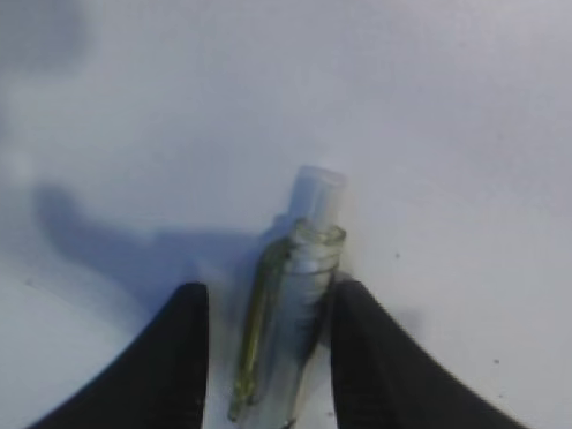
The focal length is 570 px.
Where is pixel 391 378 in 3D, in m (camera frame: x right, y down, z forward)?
(0.015, 0.023, 0.084)

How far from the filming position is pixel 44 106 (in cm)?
10.1

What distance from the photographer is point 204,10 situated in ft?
0.318

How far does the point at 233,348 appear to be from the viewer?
0.122 m

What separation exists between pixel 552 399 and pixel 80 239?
0.361ft

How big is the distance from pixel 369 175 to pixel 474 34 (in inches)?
1.25

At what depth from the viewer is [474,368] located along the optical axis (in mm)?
131

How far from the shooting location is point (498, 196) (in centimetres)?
11.5

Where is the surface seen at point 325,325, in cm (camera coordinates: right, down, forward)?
(0.8, 2.3, 11.9)

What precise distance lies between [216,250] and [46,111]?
4.2 cm

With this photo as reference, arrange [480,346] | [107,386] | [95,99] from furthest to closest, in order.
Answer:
[480,346] → [95,99] → [107,386]

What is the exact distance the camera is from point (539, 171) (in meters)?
0.114

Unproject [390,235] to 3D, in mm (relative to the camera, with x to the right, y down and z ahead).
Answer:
(21, 4, 117)

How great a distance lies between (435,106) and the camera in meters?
0.107

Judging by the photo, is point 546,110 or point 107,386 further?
point 546,110

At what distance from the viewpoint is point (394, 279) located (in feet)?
0.396

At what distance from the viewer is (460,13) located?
0.101 meters

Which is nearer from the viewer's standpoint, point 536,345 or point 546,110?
point 546,110

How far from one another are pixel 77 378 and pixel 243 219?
5.1 centimetres

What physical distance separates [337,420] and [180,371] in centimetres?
4.2

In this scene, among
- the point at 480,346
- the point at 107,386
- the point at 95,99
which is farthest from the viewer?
the point at 480,346

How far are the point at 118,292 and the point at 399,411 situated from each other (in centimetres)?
6.4
